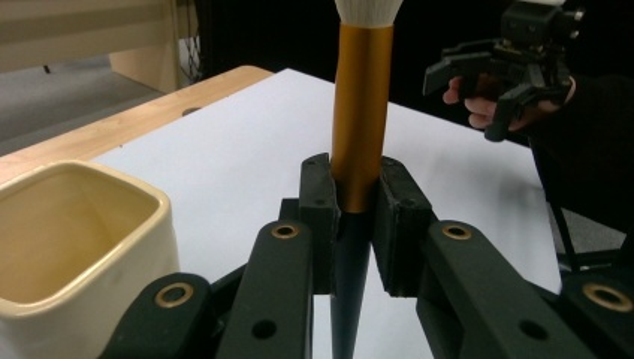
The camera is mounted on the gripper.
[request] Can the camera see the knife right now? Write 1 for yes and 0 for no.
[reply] 0
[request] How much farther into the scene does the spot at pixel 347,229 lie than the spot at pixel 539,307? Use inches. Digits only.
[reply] 2
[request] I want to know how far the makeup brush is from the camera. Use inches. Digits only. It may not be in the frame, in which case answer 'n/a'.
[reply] 3
